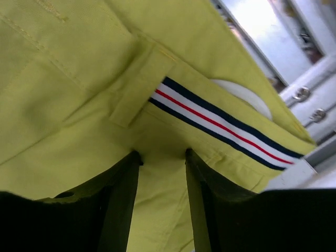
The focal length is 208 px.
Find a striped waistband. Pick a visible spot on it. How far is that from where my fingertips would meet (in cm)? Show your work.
Where the fingertips would meet: at (161, 154), depth ≈ 14.9 cm
Striped waistband: at (220, 123), depth ≈ 13.4 cm
Forward = object depth − fingertip depth = 13.4 − 14.9 = -1.5 cm
Right of the fingertips ≈ 3.9 cm
Down from the fingertips ≈ -2.2 cm
Distance = √(forward² + right² + down²) = √((-1.5)² + 3.9² + (-2.2)²) = 4.7 cm
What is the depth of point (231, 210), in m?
0.046
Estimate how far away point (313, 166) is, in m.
0.185
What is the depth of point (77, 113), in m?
0.123
